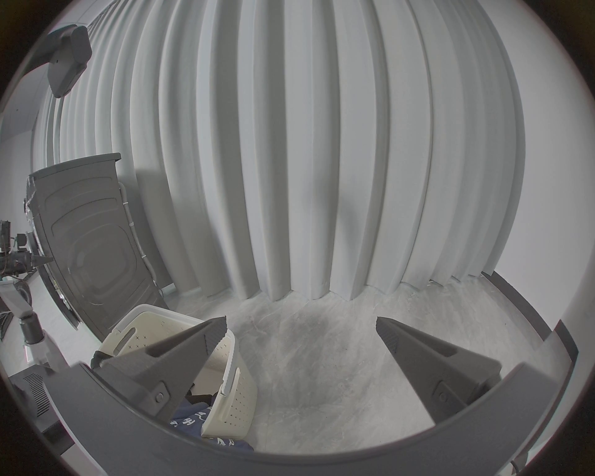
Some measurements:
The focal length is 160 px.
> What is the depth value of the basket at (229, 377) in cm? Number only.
22.3
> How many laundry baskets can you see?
There is one laundry basket.
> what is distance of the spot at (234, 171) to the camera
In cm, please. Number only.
59.2
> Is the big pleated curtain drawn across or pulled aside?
The curtain is drawn across.
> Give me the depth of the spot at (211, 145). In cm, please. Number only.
49.1
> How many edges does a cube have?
A cube has twelve edges.
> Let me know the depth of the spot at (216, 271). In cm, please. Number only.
82.4
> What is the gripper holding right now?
Nothing
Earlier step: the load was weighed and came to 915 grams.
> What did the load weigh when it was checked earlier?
915 grams
